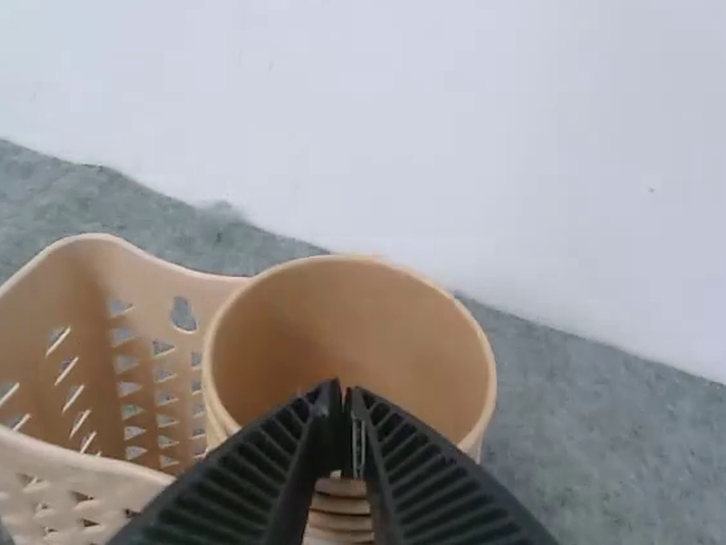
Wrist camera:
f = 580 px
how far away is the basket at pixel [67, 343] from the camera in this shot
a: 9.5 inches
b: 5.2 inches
a
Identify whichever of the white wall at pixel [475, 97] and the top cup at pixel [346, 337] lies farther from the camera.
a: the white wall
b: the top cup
a
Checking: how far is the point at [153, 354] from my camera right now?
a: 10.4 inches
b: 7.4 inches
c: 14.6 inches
a
